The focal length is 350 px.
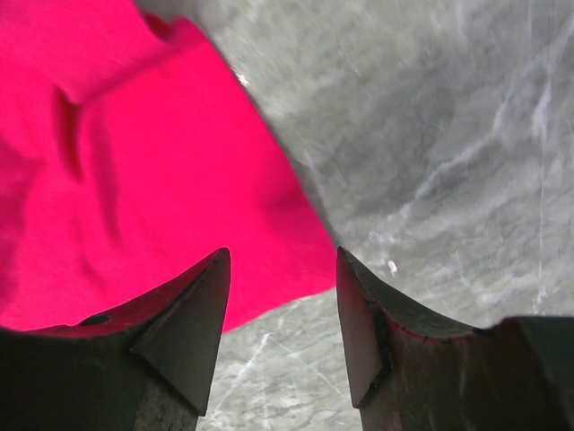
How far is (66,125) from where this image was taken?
160 mm

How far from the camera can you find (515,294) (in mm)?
178

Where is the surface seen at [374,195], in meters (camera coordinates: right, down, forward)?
(0.037, -0.009, 0.164)

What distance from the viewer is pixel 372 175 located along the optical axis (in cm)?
16.0

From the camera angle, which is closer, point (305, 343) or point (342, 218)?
point (342, 218)

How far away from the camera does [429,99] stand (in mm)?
144

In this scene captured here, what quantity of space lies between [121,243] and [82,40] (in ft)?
0.327

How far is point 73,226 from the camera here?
185 millimetres

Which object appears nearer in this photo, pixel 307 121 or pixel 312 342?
pixel 307 121

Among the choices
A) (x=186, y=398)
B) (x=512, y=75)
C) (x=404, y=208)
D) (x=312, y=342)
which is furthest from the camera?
(x=312, y=342)

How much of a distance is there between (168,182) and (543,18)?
0.168 m

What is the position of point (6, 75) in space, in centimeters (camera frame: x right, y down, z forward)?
(-12.7, -6.1, 15.4)

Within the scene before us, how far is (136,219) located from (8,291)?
108 mm

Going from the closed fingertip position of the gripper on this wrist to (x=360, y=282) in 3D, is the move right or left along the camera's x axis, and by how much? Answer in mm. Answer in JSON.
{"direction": "right", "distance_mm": 24}

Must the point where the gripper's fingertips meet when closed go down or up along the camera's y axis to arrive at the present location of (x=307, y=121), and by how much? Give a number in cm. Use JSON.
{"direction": "up", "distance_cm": 5.9}

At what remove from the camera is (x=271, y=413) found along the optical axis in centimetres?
23.8

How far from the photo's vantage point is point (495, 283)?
17.6 centimetres

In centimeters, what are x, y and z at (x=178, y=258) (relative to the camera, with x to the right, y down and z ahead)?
(-6.2, 2.4, 18.8)

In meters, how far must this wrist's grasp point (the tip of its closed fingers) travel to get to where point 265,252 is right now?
0.035

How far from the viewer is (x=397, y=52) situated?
0.452 ft

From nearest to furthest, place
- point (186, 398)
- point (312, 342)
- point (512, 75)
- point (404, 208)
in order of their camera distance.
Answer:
point (186, 398) < point (512, 75) < point (404, 208) < point (312, 342)

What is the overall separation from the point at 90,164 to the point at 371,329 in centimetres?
15.4

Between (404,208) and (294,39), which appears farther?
(404,208)

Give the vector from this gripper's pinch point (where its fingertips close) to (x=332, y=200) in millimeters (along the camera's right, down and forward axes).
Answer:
(23, -25, 18)

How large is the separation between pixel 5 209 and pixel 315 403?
8.36 inches

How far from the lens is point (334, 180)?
0.163m

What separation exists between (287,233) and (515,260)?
0.112 metres
